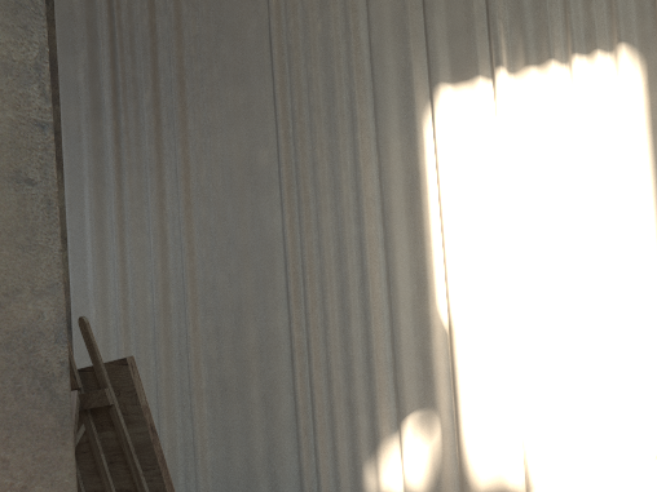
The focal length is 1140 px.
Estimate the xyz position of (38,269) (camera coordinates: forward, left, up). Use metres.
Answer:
(2.83, 0.72, -0.06)

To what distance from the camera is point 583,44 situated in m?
9.93

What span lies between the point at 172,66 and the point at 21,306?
9.14m

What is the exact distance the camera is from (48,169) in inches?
116

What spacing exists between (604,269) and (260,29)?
4097 mm

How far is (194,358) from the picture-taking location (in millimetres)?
11110

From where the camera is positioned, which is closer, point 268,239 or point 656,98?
point 656,98

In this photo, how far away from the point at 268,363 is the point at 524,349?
251 centimetres

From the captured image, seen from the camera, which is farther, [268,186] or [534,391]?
[268,186]

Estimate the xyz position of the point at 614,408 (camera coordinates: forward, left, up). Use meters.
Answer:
(9.34, -2.36, -1.34)

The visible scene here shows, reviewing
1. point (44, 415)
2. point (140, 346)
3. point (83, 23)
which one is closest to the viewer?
point (44, 415)

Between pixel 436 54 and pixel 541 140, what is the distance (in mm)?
1254

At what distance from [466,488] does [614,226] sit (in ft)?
8.30

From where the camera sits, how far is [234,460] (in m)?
10.8

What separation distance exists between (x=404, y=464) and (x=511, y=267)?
1967 millimetres

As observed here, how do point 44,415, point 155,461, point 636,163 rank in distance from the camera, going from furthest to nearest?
point 636,163
point 155,461
point 44,415

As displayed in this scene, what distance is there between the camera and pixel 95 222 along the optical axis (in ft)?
38.9

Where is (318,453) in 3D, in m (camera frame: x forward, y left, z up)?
(10.39, 0.09, -1.92)

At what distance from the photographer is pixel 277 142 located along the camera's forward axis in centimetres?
1113

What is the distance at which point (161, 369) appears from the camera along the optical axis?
1123cm

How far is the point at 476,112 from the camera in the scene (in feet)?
33.6

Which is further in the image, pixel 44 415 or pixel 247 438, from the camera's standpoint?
pixel 247 438

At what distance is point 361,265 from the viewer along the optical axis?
10.5m
